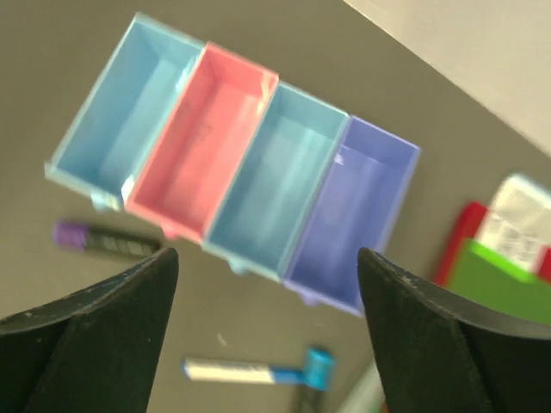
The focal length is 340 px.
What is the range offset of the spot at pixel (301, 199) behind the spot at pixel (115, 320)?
28.5 centimeters.
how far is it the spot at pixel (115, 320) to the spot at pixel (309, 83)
36.1 centimeters.
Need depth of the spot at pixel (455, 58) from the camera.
38.0 centimeters.
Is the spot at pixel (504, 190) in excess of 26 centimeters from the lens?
Yep.
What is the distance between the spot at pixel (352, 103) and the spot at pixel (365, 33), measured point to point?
9.2 centimeters.
